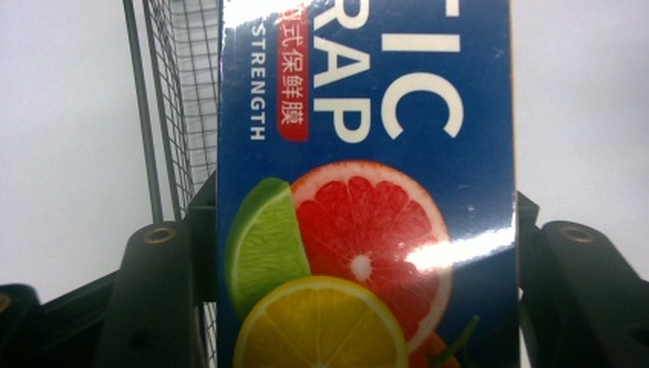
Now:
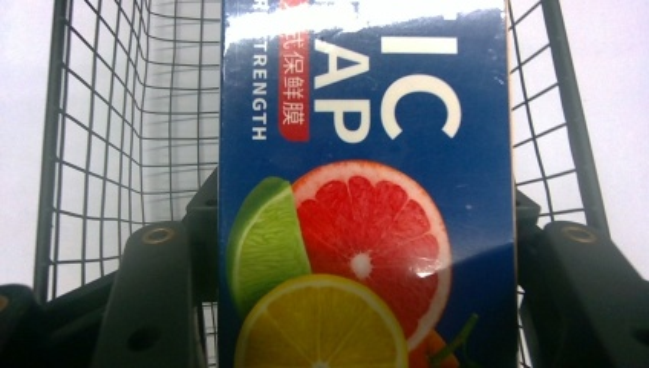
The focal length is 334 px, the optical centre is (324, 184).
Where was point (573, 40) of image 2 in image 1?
hidden
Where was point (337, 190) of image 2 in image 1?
moved
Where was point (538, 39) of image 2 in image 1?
hidden
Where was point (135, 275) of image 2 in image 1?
on the gripper
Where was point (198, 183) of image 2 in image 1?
hidden
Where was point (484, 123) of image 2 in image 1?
moved
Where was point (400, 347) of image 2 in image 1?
moved
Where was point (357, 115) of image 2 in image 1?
moved
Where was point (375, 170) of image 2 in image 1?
moved
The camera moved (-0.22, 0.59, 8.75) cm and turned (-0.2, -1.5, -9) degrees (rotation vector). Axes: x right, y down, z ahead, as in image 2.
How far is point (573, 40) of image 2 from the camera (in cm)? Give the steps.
Match in image 1: hidden, so can't triangulate
Estimated depth ≈ 19.7 cm
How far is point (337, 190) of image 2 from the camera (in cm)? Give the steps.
Match in image 1: it moved, so can't triangulate
Estimated depth ≈ 7.1 cm
